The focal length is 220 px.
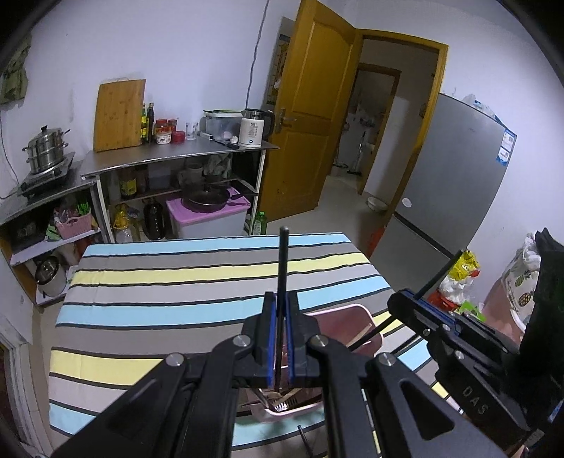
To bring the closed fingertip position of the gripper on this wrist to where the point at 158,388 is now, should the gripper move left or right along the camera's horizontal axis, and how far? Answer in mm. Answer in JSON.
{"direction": "left", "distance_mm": 39}

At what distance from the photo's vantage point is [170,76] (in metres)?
0.949

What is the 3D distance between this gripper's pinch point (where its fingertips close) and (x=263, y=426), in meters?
0.234

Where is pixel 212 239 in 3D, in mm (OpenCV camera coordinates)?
(-166, -6, 526)

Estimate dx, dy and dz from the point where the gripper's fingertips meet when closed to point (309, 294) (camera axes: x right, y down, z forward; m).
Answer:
(0.062, 0.072, 0.296)

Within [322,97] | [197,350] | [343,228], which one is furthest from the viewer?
[343,228]

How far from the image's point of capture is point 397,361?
6.0cm

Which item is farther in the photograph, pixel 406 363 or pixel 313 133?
pixel 313 133

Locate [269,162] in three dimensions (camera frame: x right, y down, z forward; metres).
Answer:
(-0.070, -0.580, 1.506)

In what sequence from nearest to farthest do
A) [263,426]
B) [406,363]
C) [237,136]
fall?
[263,426], [406,363], [237,136]

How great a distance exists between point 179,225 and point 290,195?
1.048 metres

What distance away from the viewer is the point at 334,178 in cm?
337.5

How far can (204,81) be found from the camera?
111.7cm

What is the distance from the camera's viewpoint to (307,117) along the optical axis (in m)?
1.468

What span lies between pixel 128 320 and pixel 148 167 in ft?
3.911

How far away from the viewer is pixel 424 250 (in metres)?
1.023

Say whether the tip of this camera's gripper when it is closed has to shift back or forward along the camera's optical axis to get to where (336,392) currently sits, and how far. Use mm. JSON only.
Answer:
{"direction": "back", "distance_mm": 79}

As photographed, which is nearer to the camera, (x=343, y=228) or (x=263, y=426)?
(x=263, y=426)

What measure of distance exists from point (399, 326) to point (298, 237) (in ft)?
1.172

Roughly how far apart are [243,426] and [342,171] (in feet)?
12.443

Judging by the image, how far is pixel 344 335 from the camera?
26.3 cm

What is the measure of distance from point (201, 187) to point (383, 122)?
2572 millimetres

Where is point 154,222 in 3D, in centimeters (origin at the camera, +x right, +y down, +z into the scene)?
(-88.3, -13.8, 135.4)

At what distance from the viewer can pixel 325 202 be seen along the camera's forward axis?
2.544m

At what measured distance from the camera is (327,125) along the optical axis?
5.456ft

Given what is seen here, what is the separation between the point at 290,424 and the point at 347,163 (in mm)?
4055

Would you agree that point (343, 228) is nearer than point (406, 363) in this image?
No
